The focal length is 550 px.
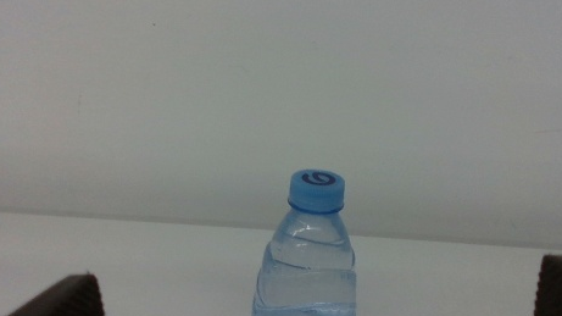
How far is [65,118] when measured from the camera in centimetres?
63.2

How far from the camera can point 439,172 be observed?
649 millimetres

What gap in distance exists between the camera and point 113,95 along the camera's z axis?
2.044 feet

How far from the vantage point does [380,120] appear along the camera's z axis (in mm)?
628

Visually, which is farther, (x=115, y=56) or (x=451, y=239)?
(x=451, y=239)

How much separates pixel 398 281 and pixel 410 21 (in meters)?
0.273

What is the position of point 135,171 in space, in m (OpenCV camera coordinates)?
(-0.171, 0.016, 0.653)

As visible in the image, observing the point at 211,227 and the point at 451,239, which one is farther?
the point at 451,239

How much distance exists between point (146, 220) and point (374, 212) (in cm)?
27.8

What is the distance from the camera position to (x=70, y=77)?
2.022 ft

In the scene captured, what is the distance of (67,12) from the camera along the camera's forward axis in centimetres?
59.3

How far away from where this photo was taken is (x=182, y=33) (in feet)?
1.966

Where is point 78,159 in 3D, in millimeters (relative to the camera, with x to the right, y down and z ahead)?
(-235, 2, 648)

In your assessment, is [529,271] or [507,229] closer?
[529,271]

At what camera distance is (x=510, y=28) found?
59.2 cm

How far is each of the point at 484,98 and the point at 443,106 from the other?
0.046 meters

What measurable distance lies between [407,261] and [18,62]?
471mm

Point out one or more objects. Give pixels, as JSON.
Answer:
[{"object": "water bottle", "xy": [307, 293]}]
